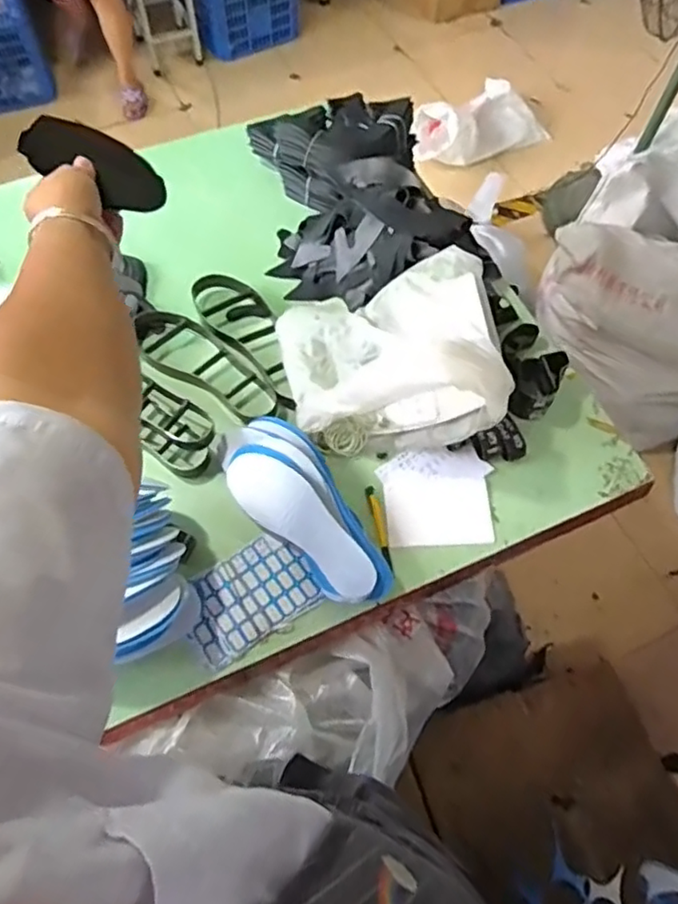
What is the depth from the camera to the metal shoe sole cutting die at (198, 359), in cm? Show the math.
Opposite edges: (134, 321), (277, 407)
Actual size across the view: about 27.9 cm
Size in pixels = sqrt((277 - 134)^2 + (407 - 321)^2) = 167 px
Focal length: about 610 px
Distance from the camera = focal length * actual size / size in pixels = 610 * 27.9 / 167 = 101.9 cm
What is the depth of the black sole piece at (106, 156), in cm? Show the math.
Opposite edges: (26, 129), (165, 204)
Actual size across the view: about 14.3 cm
Size in pixels = sqrt((165 - 26)^2 + (204 - 129)^2) = 158 px
Distance from the camera = focal length * actual size / size in pixels = 610 * 14.3 / 158 = 55.2 cm
